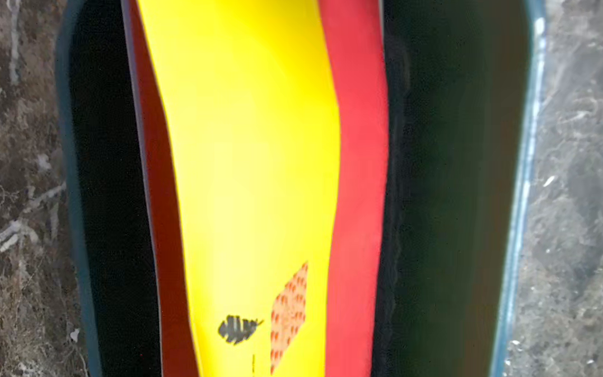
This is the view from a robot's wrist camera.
the yellow envelope near (247, 154) z-depth (centimetres) ... 10.1
viewer distance to the spot at pixel (547, 31) (centimetres) ... 21.8
line length the spot at pixel (479, 350) to the yellow envelope near (247, 154) (centimetres) ... 13.2
